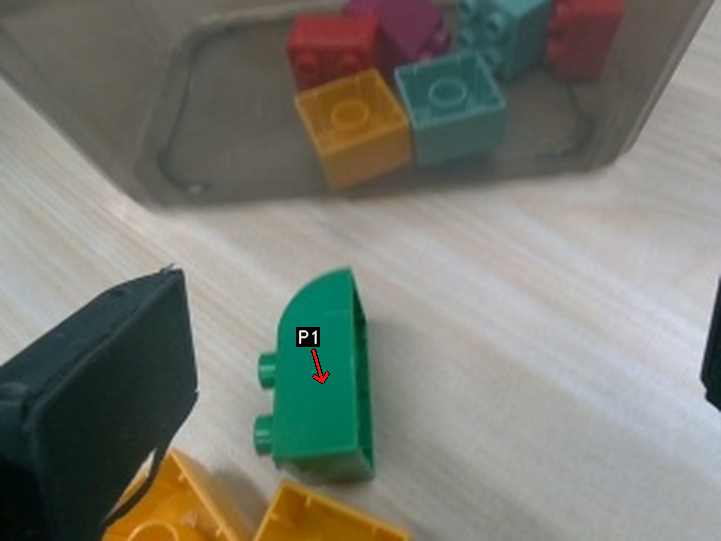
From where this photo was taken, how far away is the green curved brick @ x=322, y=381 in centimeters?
12.4 centimeters

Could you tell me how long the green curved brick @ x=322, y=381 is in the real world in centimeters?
4.7 centimeters

